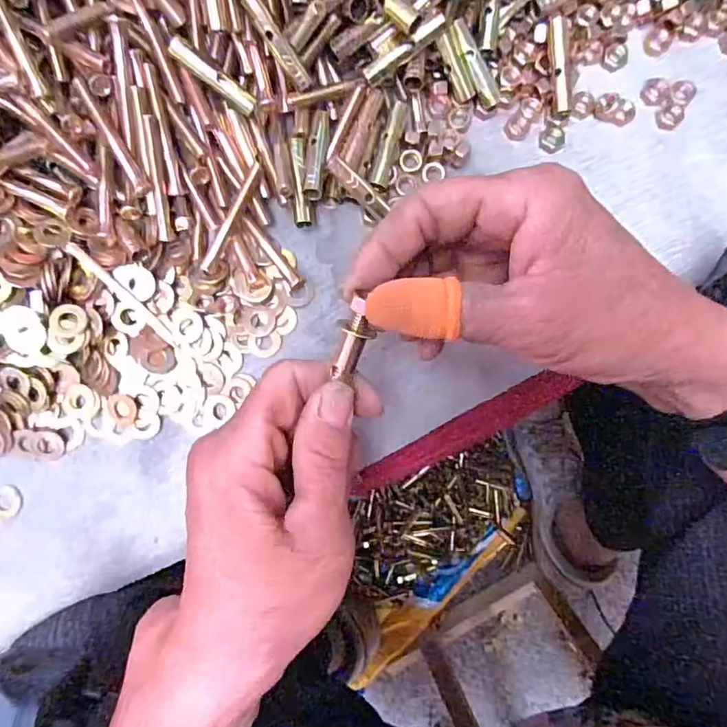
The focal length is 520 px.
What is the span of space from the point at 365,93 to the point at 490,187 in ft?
0.38

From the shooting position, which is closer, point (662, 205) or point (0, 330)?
point (0, 330)

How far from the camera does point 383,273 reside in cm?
19.4

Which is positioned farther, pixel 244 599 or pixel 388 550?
pixel 388 550

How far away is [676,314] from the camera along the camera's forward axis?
178mm

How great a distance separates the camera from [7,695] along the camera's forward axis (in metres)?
0.18

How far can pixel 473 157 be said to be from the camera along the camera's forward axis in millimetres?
271

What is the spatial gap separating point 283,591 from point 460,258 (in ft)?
0.49

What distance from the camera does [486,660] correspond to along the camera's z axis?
0.68 meters

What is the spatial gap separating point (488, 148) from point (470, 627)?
615 millimetres

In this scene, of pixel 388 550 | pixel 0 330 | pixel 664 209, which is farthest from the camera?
pixel 388 550

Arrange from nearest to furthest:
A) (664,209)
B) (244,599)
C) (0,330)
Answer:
1. (244,599)
2. (0,330)
3. (664,209)

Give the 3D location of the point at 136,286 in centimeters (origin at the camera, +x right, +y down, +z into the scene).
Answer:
(-11.4, -3.9, 26.2)

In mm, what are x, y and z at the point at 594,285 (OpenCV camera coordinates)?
(77, -26, 174)

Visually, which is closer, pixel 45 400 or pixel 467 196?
pixel 467 196

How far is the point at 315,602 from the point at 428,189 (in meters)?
0.15

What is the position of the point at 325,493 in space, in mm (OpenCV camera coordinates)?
(-14, 47, 186)

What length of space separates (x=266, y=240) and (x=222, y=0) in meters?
0.10

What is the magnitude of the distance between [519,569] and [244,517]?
1.947ft

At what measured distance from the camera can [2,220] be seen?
0.25m

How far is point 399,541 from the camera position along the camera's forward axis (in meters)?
0.66

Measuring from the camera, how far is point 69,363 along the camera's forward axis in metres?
0.26

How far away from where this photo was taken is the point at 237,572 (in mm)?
174
